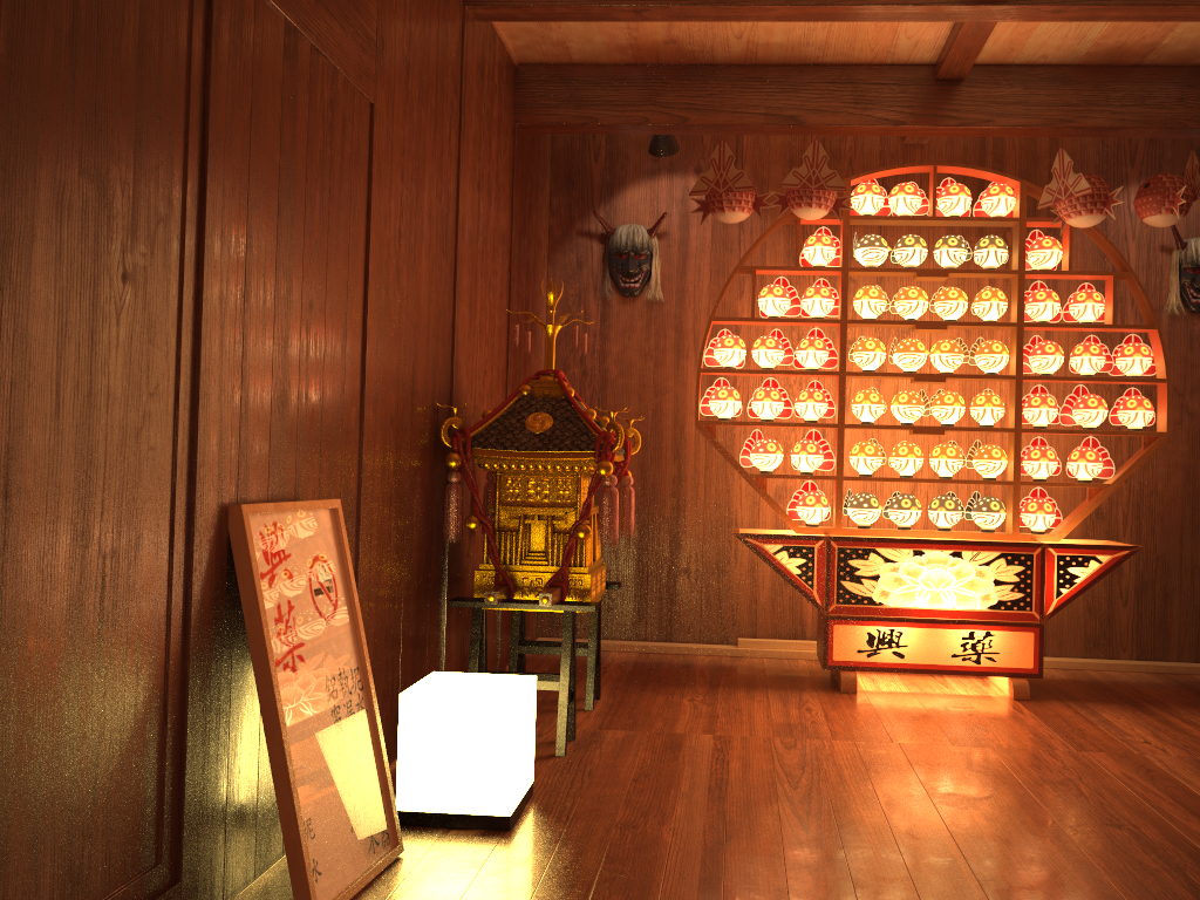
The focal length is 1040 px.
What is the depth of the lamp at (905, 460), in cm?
438.2
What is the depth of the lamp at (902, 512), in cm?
438.0
